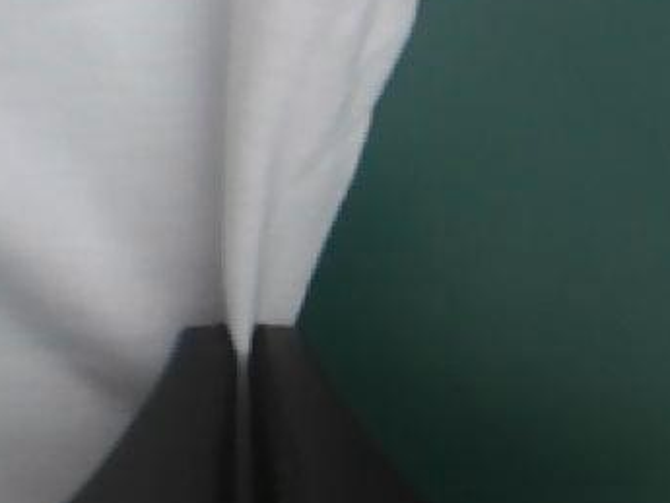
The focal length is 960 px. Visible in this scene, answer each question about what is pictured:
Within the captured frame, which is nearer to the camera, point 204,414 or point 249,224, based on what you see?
point 204,414

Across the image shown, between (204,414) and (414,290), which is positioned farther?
(414,290)

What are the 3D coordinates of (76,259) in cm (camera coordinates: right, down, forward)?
(-3.5, 0.1, 12.9)

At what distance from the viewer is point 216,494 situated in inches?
3.46

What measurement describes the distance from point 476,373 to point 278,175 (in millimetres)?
38

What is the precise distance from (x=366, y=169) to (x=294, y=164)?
0.010 m

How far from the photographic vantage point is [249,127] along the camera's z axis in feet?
0.422

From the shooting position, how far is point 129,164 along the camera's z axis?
0.129 meters

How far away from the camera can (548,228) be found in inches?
5.31

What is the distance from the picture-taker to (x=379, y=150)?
13.3cm

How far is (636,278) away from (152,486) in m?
0.078

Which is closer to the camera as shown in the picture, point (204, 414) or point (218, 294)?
point (204, 414)

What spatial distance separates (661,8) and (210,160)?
6.4 cm

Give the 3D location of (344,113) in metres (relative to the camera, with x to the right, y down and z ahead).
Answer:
(0.001, -0.019, 0.132)

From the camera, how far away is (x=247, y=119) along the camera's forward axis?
0.128 meters

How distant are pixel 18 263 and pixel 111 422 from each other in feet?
0.082

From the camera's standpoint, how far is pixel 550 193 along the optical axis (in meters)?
0.135

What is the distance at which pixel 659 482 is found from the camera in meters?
0.138

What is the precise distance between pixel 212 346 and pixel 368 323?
1.14 inches

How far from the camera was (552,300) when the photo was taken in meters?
0.135

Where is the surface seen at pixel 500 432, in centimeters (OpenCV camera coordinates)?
(2.2, 2.4, 13.6)
